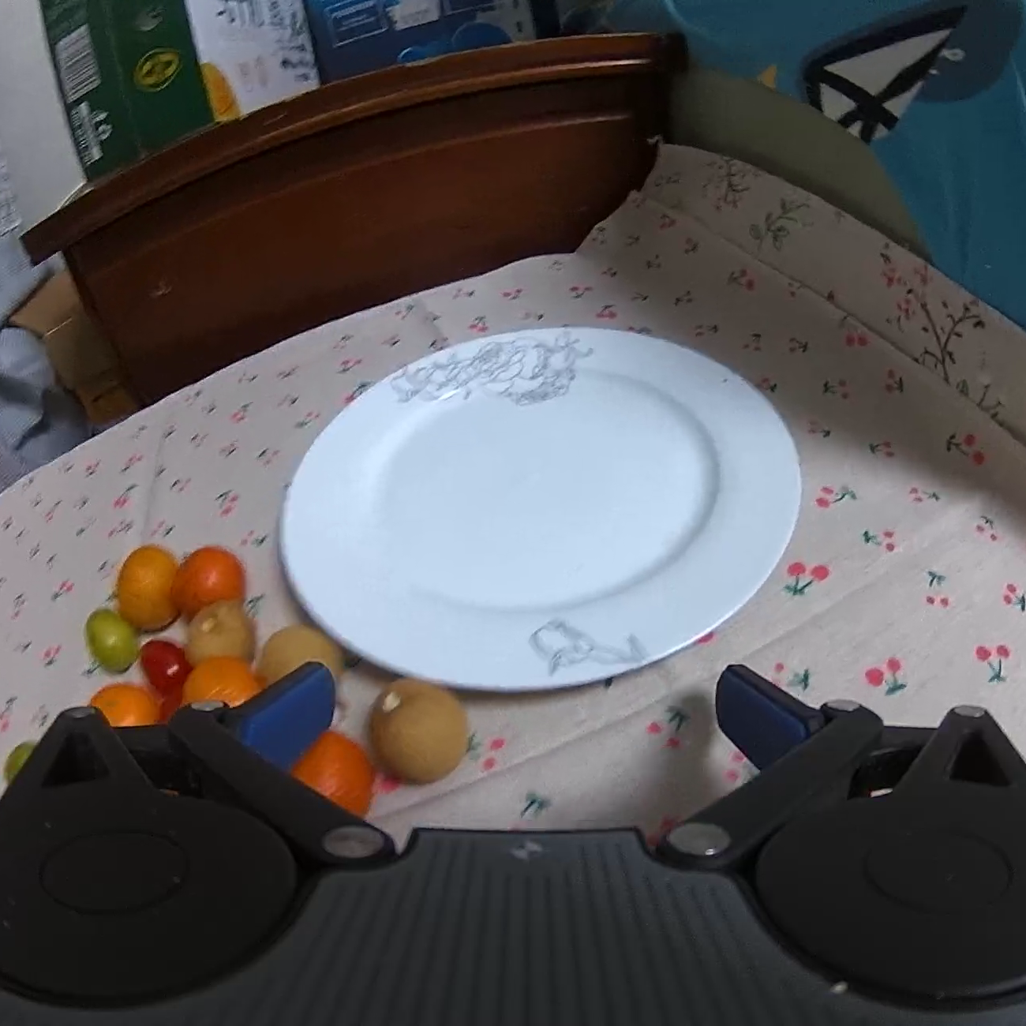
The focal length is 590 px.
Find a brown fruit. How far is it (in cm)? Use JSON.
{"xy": [419, 731], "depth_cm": 14.8}
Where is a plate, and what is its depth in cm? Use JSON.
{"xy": [754, 506], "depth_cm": 19.9}
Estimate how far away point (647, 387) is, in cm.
26.6
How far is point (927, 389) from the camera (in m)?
0.206
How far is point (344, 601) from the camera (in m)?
0.194
